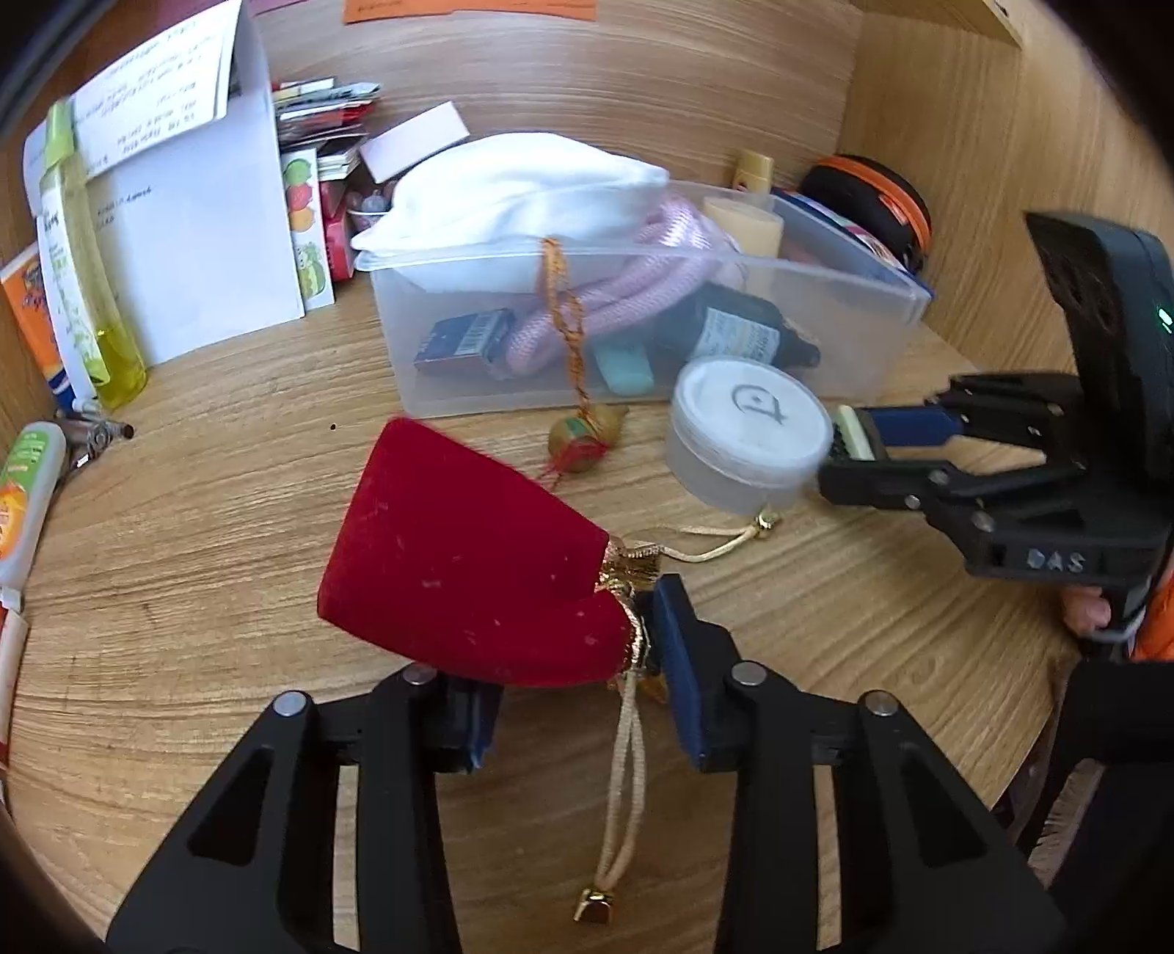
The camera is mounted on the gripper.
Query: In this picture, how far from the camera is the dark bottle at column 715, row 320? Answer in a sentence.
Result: The estimated depth of the dark bottle at column 715, row 320 from the camera is 17.2 cm.
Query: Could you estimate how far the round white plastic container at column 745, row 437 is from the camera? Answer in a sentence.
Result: From where the picture was taken, the round white plastic container at column 745, row 437 is about 14.8 cm away.
